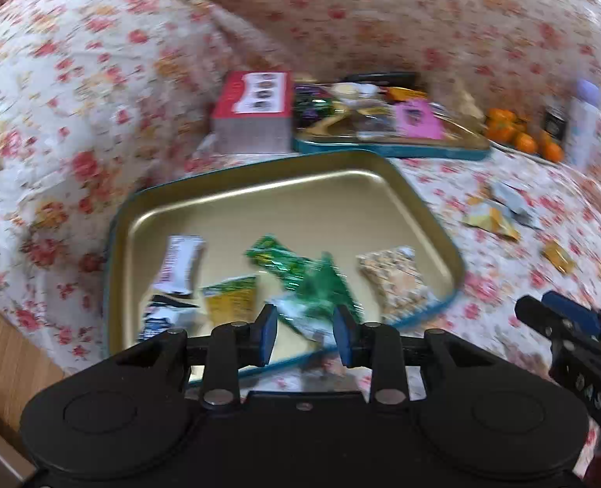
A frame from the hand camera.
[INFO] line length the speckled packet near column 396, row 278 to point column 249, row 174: 0.192 meters
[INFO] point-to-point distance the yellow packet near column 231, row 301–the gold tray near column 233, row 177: 0.151 meters
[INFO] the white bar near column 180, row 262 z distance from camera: 0.250 meters
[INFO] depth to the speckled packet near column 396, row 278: 0.233 meters
